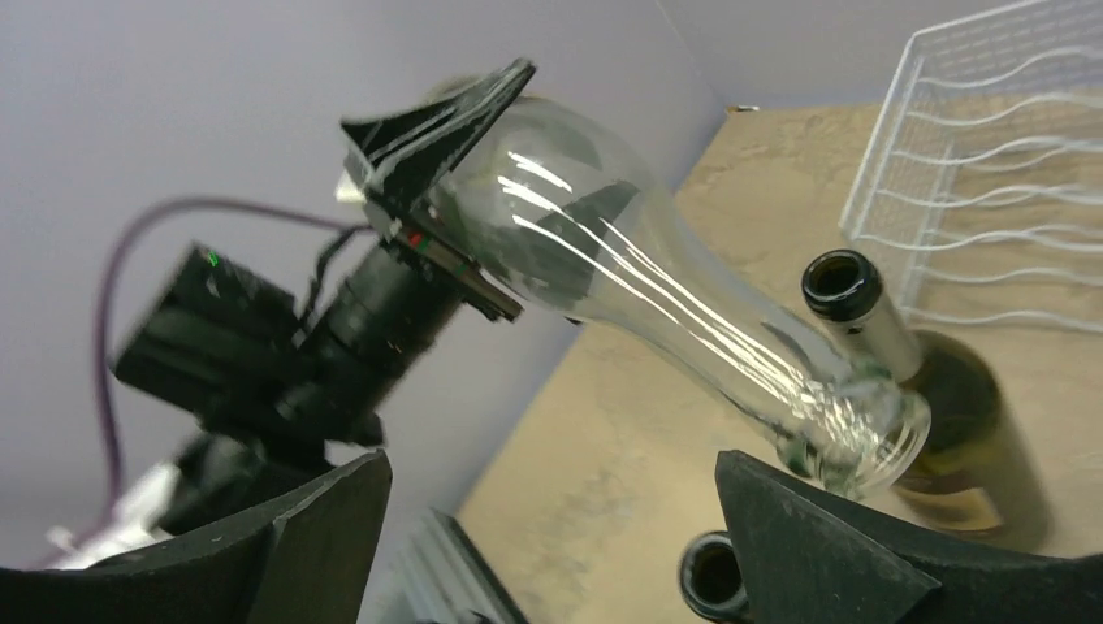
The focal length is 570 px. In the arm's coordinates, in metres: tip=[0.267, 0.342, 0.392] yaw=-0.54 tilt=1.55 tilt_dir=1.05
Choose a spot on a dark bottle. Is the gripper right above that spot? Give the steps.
Dark bottle: at (710, 579)
Spot straight below the gripper: (710, 563)
Error right in the image ≈ -0.002 m
Error up in the image ≈ -0.004 m
Image right, in the arm's axes = (cos(yaw), sin(yaw)) = (cos(-0.54), sin(-0.54)) = (0.858, -0.514)
Image up, in the arm's axes = (-sin(yaw), cos(yaw)) = (0.514, 0.858)
Move = error right × image right + error up × image up = -0.002 × (0.858, -0.514) + (-0.004) × (0.514, 0.858) = (-0.004, -0.002) m
New position = tip + move = (0.267, 0.342) + (-0.004, -0.002) = (0.263, 0.340) m
Length of the move = √((-0.004)² + (-0.002)²) = 0.004 m
Lined up (within 0.02 m)? 0.004 < 0.02, so yes
